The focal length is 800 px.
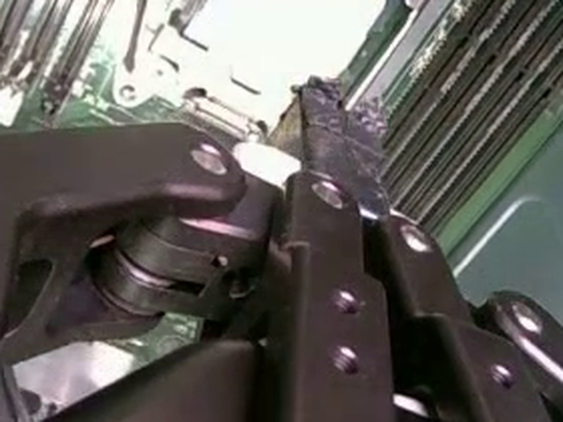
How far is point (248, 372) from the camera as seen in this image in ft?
0.282

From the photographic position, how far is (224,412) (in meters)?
0.079

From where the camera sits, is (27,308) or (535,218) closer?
(27,308)

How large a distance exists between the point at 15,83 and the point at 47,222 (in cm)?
15.2

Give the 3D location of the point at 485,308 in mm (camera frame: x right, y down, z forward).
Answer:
(31, 15, 121)

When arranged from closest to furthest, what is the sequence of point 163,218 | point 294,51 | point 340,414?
1. point 340,414
2. point 163,218
3. point 294,51

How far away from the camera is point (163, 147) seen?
110 mm

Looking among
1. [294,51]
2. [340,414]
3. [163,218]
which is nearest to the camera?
[340,414]

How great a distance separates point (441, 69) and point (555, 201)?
2.01 inches

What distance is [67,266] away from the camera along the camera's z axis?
3.81 inches

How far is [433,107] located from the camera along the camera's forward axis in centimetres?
24.0

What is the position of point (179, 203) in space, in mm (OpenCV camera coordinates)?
(-13, -1, 103)

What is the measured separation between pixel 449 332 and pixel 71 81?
16.8cm

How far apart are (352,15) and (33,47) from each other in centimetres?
9.2

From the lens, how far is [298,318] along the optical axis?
8.7 cm

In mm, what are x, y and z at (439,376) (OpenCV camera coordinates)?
(19, 20, 95)

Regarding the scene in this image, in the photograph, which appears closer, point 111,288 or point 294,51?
point 111,288

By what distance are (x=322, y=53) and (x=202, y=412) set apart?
0.161 metres

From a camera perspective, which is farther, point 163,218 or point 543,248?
point 543,248

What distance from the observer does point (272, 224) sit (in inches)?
4.55

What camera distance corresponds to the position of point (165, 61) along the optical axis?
0.229m

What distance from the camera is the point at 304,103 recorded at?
158mm

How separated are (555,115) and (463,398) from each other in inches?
6.84
